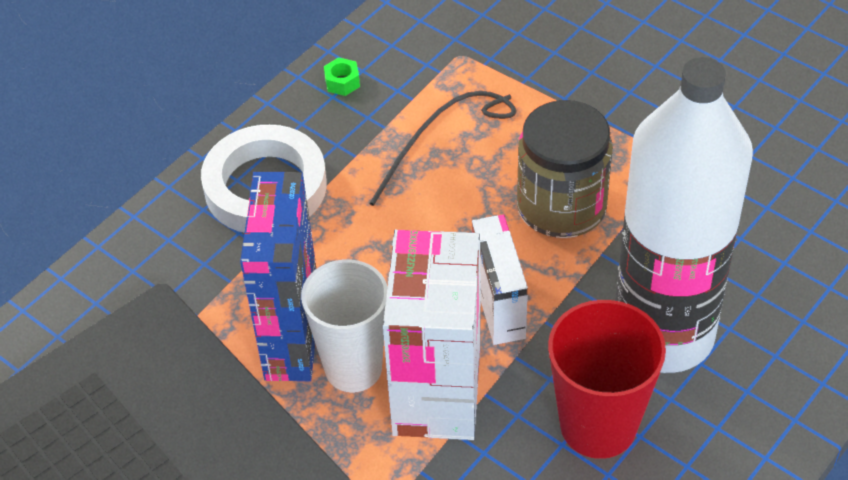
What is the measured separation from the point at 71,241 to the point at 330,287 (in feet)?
4.184

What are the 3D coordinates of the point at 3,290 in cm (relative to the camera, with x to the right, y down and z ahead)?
(-65.1, 7.8, 237.3)

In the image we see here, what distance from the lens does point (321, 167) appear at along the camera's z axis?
140.9 cm

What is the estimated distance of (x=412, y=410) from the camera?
1221mm

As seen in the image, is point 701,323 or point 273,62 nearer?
point 701,323

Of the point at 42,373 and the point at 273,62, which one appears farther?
the point at 273,62

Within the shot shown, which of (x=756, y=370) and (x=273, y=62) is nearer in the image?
(x=756, y=370)

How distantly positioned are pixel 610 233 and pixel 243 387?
1.177 ft

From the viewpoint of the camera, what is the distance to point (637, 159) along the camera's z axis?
3.691ft

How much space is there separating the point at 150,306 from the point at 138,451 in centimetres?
14.6

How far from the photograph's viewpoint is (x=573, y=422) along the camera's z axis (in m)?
1.200

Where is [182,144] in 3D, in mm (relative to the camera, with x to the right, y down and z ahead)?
(-402, -159, 2553)

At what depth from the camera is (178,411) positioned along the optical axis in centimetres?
126.3

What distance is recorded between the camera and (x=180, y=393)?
1274 millimetres

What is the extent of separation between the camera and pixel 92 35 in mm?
2725

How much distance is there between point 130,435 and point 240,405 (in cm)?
9.2

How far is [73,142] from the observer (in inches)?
100.94
